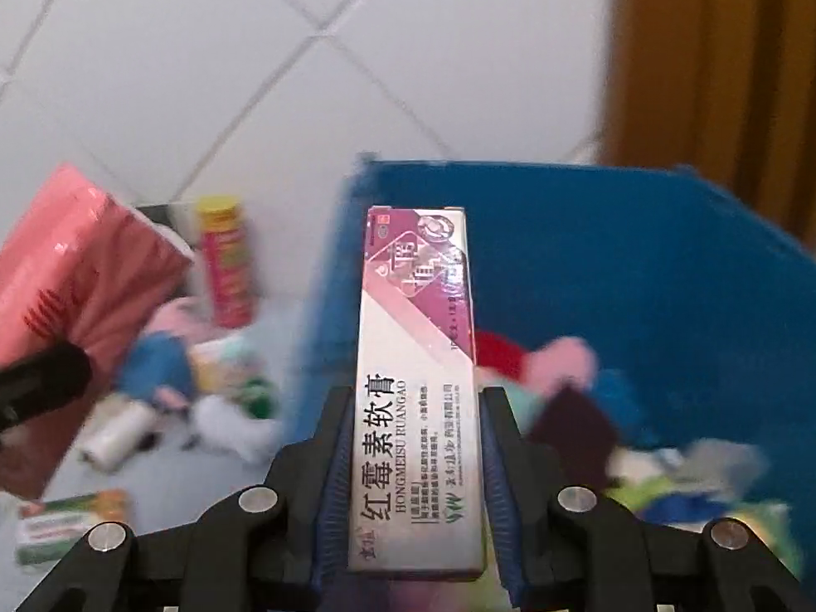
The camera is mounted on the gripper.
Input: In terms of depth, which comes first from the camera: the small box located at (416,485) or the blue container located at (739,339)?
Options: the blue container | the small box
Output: the small box
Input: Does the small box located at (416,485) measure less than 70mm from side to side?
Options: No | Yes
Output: Yes
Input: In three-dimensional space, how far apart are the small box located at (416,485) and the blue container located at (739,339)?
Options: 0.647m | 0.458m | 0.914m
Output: 0.458m
